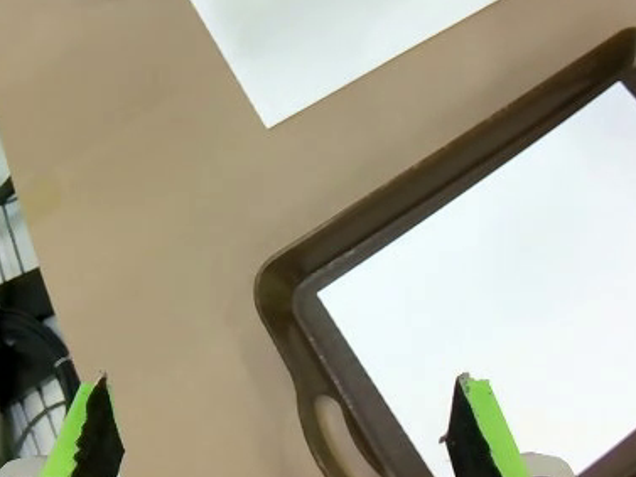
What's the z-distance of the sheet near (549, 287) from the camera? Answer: The depth is 41.7 centimeters.
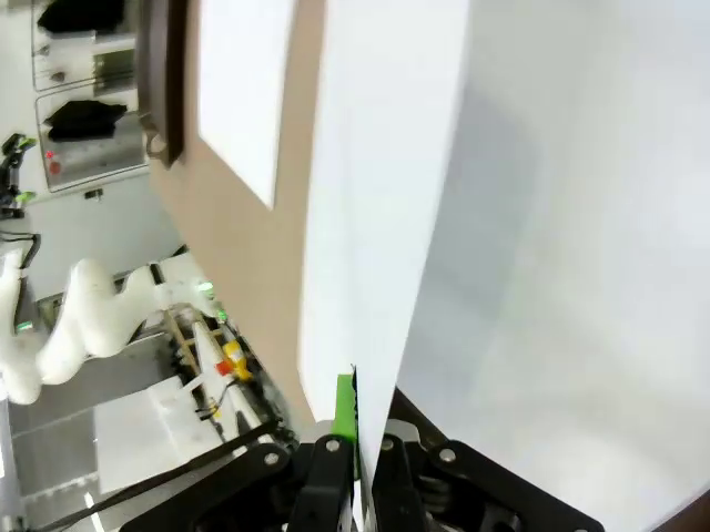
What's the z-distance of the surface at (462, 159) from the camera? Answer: The depth is 17.2 centimeters.
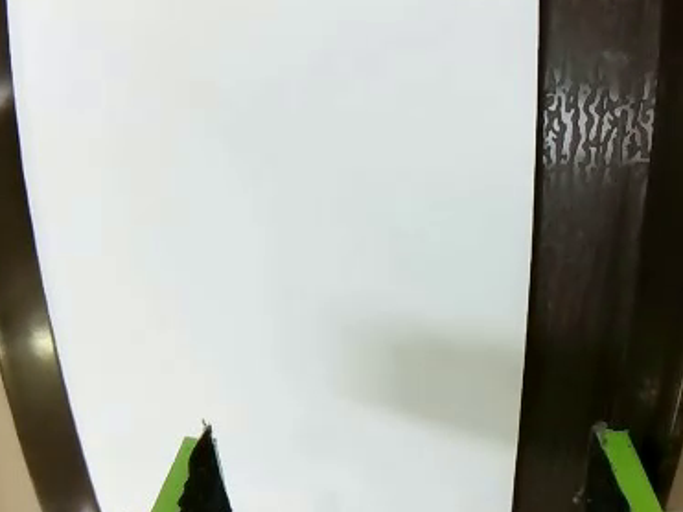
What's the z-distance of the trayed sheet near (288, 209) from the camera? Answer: The depth is 19.8 centimeters.
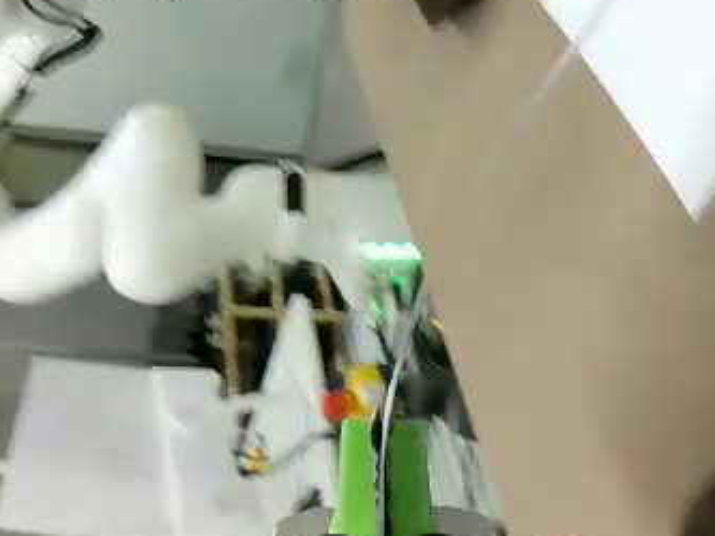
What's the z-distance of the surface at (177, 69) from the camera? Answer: The depth is 466.5 centimeters.
